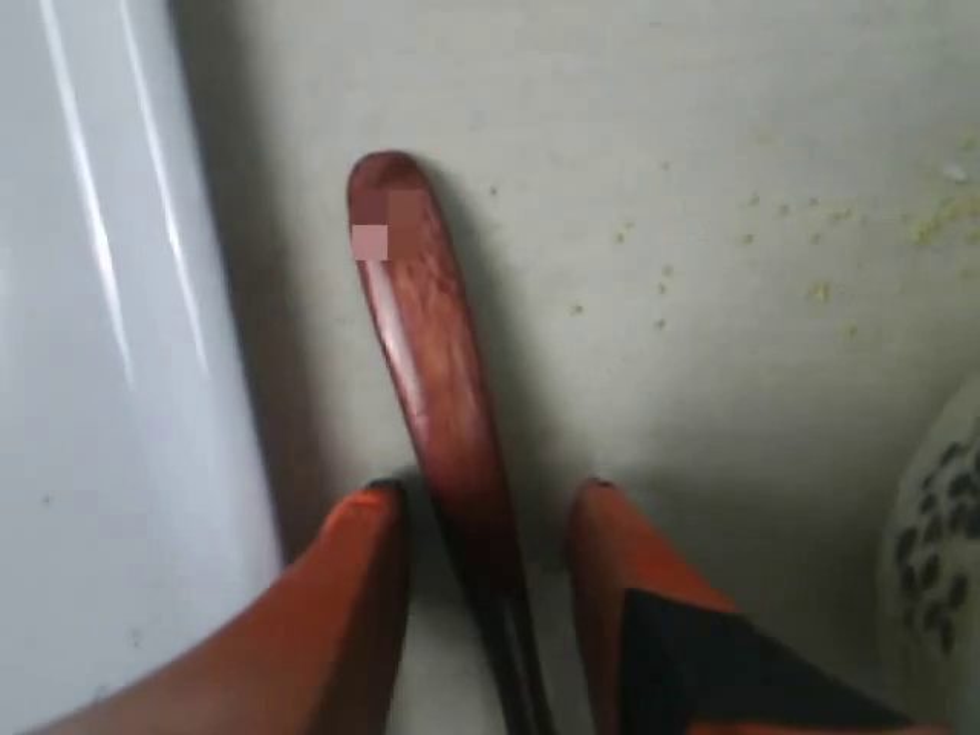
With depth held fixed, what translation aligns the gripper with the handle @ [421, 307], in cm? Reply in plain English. 1.1 centimeters left and 3.8 centimeters up, roughly.
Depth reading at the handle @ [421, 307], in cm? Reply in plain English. The handle @ [421, 307] sits about 10.5 centimeters away.
